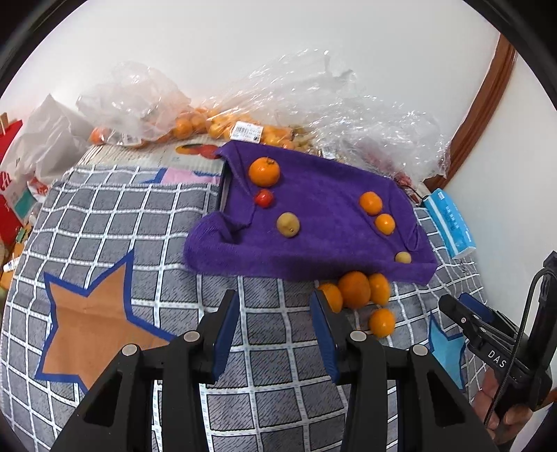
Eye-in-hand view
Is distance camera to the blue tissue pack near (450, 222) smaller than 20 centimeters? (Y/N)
N.
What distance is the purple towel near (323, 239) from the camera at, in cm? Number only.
27.2
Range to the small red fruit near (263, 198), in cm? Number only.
26.2
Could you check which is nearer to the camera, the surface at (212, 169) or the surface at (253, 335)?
surface at (253, 335)
